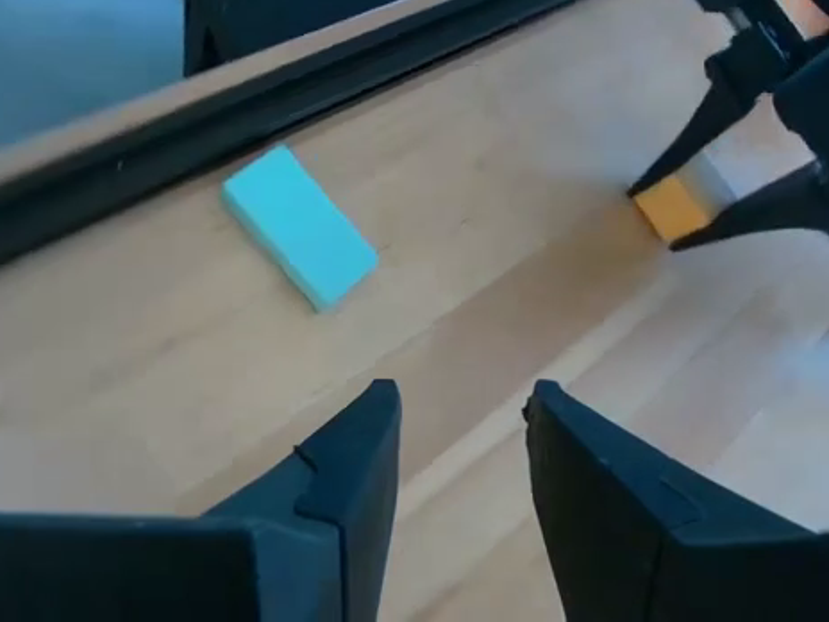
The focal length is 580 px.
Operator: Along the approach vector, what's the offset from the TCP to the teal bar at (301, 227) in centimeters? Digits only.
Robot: 12.6
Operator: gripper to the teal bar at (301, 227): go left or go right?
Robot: left
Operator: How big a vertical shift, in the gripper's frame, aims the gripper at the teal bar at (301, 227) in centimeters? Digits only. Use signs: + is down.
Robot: -0.7
